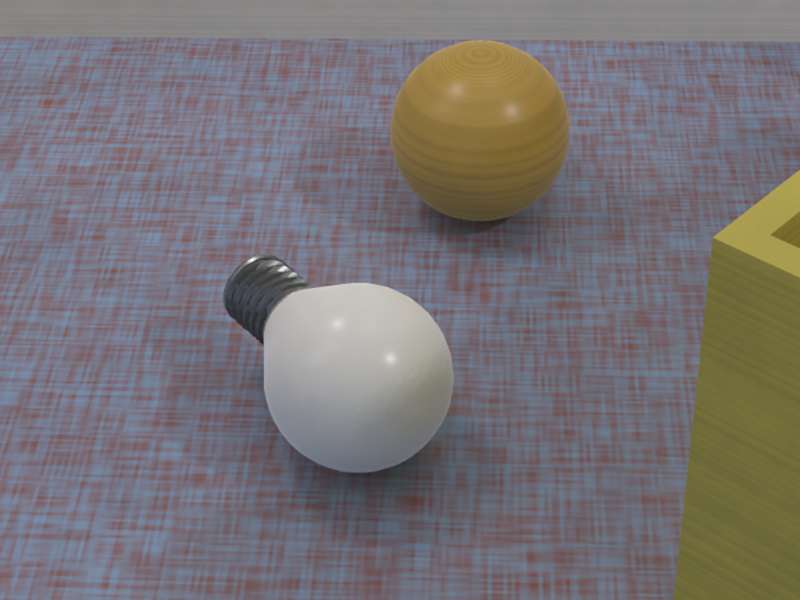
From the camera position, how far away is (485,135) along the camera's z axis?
0.645 meters

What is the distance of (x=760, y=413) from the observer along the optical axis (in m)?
0.408

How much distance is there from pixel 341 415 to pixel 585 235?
171 millimetres

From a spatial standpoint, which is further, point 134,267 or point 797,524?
point 134,267

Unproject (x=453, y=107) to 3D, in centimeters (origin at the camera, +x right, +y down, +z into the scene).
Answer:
(1.9, -6.8, 64.7)

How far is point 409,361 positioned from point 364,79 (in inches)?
9.87

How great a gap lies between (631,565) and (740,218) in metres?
0.180

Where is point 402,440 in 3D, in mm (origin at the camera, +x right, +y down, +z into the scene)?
(1, 43, 555)

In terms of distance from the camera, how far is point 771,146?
0.728 m

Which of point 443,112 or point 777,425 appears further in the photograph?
point 443,112

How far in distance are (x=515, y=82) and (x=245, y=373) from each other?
14.2cm

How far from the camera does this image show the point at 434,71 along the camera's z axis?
25.89 inches

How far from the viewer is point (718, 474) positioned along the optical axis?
42.7 centimetres

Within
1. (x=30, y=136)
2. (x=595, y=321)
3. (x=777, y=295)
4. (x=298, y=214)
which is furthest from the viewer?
(x=30, y=136)

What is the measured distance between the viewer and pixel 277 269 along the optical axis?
0.602 m

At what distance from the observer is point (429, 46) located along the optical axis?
79.4 centimetres

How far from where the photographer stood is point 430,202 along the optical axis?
0.672 metres

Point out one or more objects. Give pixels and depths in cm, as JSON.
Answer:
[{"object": "bulb", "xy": [344, 365], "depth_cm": 54.5}]
